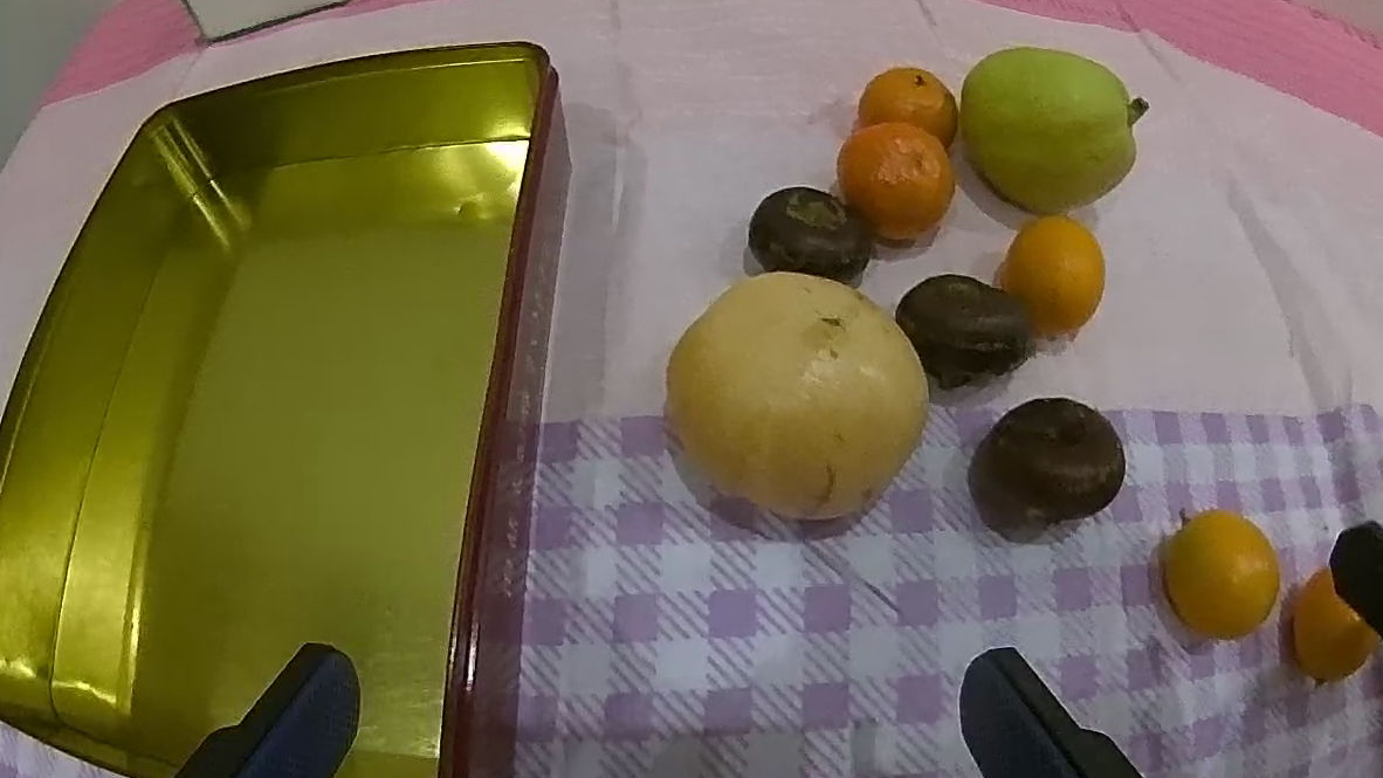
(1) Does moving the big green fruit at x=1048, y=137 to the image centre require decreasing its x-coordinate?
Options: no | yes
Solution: yes
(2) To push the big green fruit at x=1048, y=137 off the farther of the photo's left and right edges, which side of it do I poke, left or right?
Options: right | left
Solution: right
